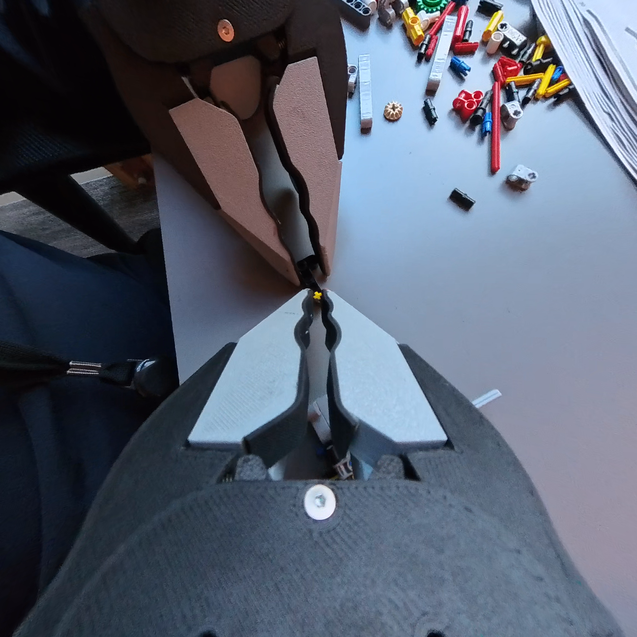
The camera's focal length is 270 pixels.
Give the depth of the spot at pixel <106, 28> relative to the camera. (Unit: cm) About 9.4 cm
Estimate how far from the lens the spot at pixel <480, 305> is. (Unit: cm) About 16.5 cm
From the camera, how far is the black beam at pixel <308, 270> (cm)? About 17.0 cm
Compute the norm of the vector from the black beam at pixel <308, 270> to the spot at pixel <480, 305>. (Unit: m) About 0.109 m
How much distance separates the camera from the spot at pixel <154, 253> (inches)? About 12.2 in
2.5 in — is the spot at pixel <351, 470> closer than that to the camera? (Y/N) N
